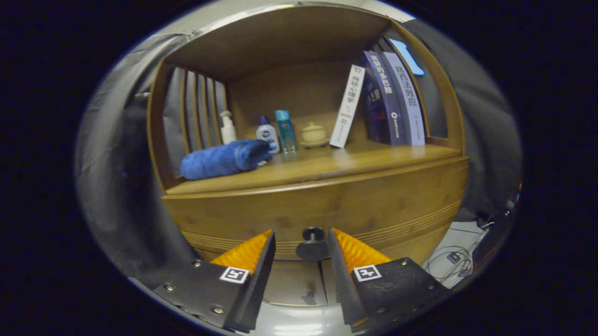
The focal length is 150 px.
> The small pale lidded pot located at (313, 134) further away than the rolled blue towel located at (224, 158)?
yes
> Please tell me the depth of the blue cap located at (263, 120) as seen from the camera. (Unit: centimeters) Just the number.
43.6
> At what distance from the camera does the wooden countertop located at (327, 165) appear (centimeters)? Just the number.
20.4
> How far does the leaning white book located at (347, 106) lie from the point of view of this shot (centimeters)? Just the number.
30.7
